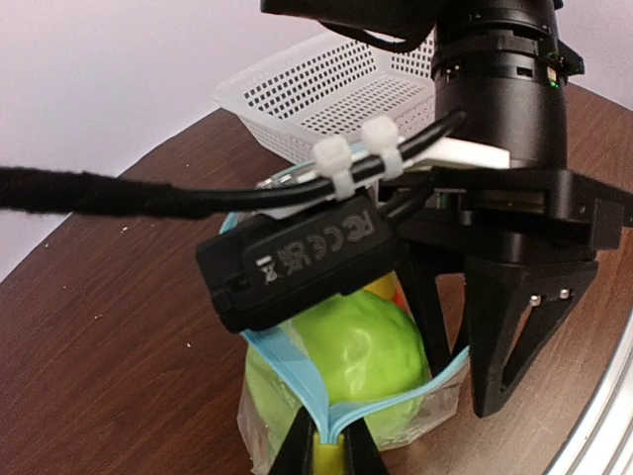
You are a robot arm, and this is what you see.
Question: How far does the camera sit from the spot at [361, 341]? (in centimeters) Just the number.
Answer: 10.7

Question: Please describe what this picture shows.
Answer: The picture shows black robotic grippers at a transparent bag with light blue edging that contains a bright green item, on a dark brown wood-grain surface with a white basket in the background.

Question: Looking at this photo, is the spot at [287, 358] farther from the camera than pixel [526, 429]?
Answer: Nope.

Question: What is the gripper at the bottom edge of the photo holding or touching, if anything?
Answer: The gripper is holding the light blue edge of a transparent bag.

Question: More than 6 cm between the camera and pixel [445, 181]?
Answer: Yep.

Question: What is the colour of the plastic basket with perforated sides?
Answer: The plastic basket is white.

Question: depth of pixel [442, 191]
(in centimeters) Just the number.
Answer: 11.1

